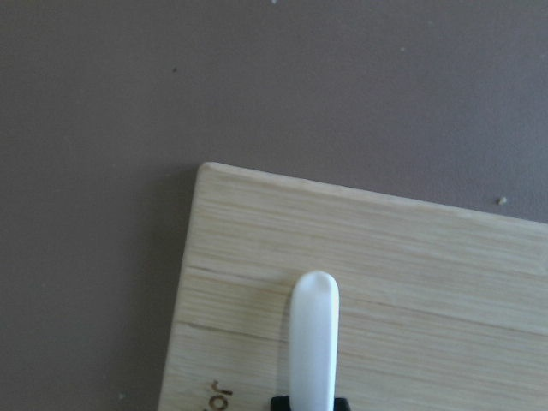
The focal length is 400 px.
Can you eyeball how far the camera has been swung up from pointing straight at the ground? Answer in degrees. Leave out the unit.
6
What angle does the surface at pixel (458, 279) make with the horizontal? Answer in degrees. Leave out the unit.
1
